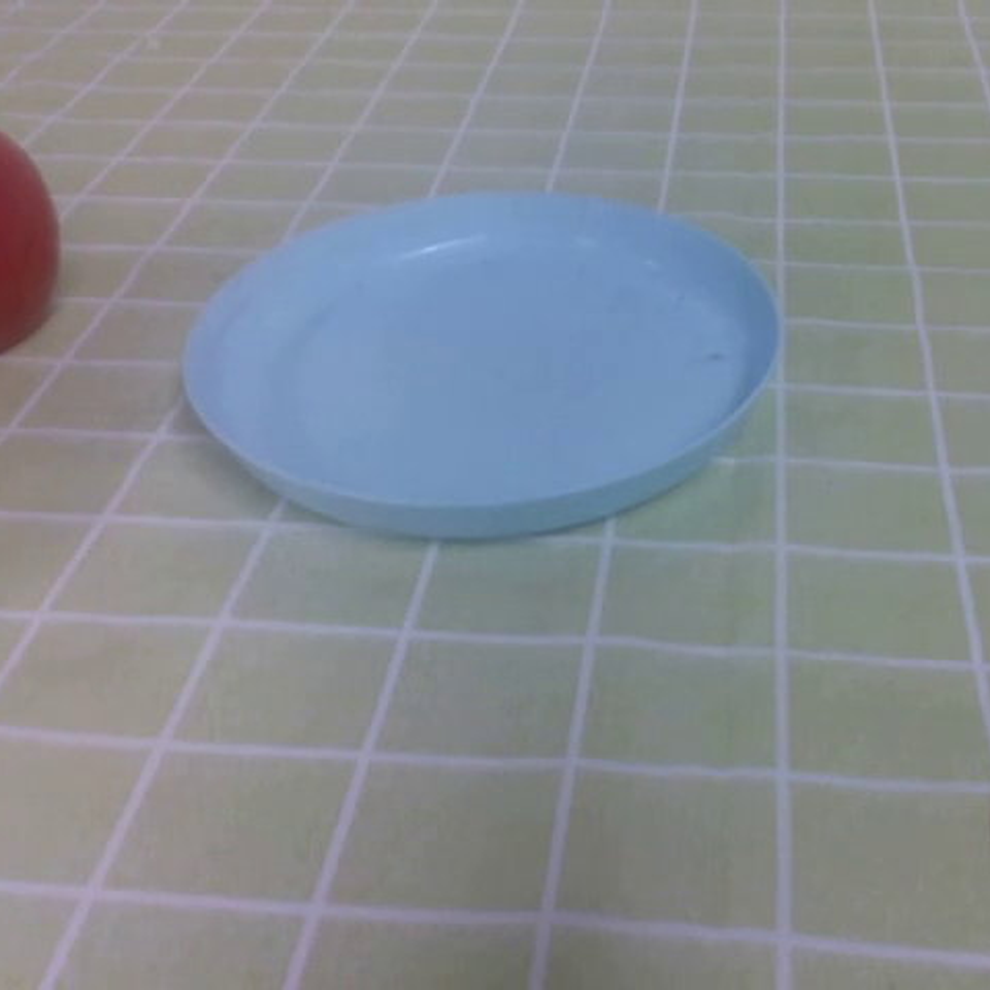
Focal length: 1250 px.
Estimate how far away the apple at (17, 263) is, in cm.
43.6
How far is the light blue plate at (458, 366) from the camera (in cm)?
40.1
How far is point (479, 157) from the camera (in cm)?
56.6
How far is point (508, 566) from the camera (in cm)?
35.3
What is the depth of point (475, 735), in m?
0.305
